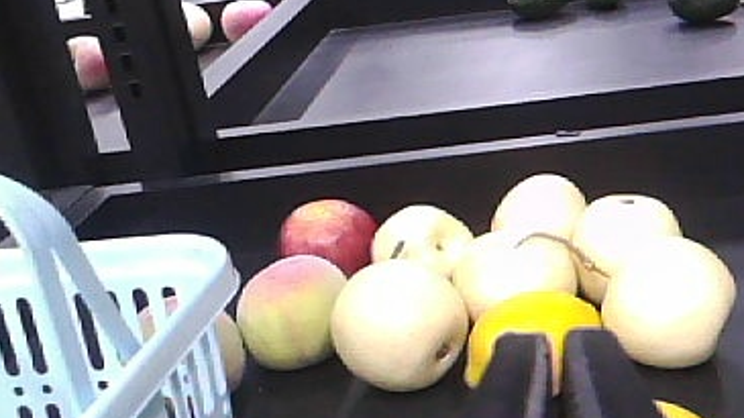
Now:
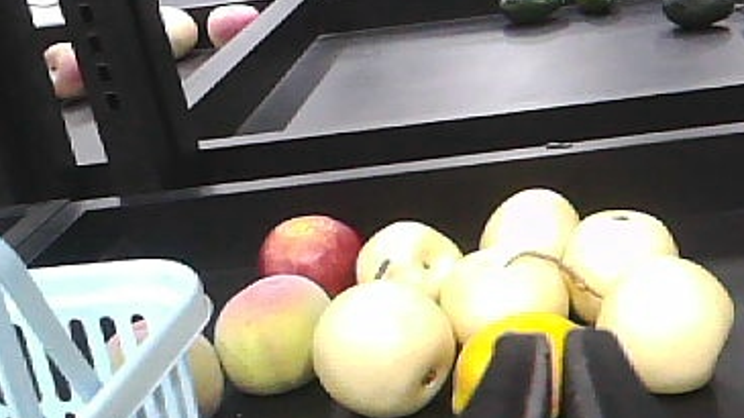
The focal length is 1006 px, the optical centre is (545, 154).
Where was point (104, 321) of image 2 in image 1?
[137, 293]
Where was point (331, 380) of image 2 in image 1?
[349, 353]
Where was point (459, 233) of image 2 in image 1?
[471, 216]
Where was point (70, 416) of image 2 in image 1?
[103, 384]
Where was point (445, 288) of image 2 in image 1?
[458, 268]
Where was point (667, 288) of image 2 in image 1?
[671, 268]
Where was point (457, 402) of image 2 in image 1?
[471, 375]
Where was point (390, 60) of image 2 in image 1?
[401, 54]
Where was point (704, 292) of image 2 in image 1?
[707, 271]
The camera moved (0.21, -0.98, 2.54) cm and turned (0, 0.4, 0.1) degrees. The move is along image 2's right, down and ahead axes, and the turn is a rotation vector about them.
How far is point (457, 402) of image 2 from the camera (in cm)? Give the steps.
Match in image 1: (471, 375)
Lens distortion: small
With the camera's turn undone = (471, 375) rotated by (0, -0.4, -0.1) degrees = (464, 375)
Disparity in y = 375 - 402 = -27 px
Pixels from centre = 375 - 154 = 221 px
Depth = (focal length * move down - pixels from centre * move ahead) / disparity = (1006 * (-0.98) - 221 * 2.54) / (-27) = (-985.88 - 561.34) / (-27) = -1547.22 / (-27) = 57.3 cm
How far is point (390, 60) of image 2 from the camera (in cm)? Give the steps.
Match in image 1: (401, 54)
Lens distortion: small
With the camera's turn undone = (401, 54) rotated by (0, -0.4, -0.1) degrees = (394, 54)
Disparity in y = 54 - 60 = -6 px, too small to triangulate
Depth: about 143.1 cm
